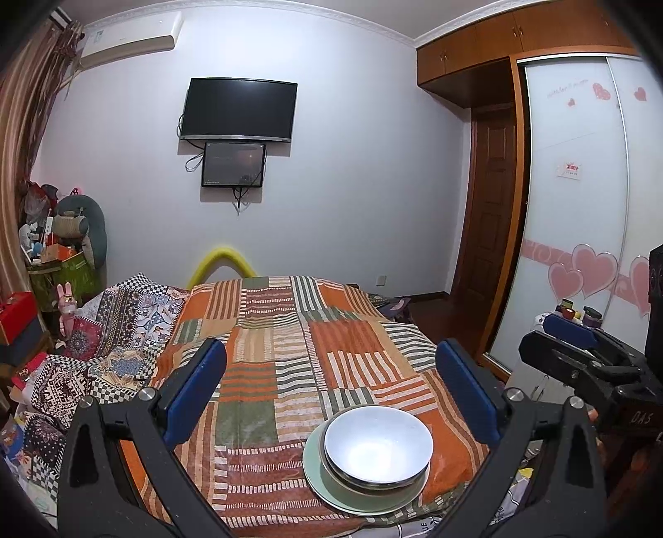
Q: Find the depth of the surface at <412, 451>. A rough figure will do.
A: 11 inches
Q: Which object has the greater depth, the surface at <194, 222> or the surface at <376, 469>?
A: the surface at <194, 222>
Q: Compare the depth of the surface at <434, 357> and the surface at <208, 186>; which is closer to the camera?
A: the surface at <434, 357>
Q: Which of the surface at <158, 375> or the surface at <507, 149> is the shorter distance from the camera?
A: the surface at <158, 375>
